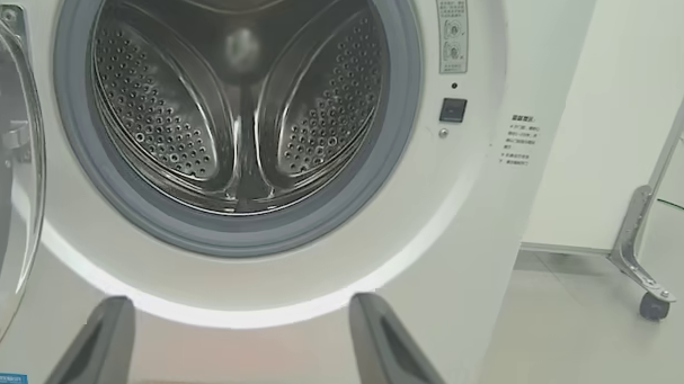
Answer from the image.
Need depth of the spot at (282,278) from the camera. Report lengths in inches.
22.7 inches
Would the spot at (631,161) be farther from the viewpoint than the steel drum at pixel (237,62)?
yes
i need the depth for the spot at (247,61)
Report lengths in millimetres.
814 millimetres
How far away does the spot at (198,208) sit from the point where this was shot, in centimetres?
54.8 centimetres
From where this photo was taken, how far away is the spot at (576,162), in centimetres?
132.5 centimetres
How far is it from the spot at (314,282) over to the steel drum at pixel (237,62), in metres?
0.385 metres
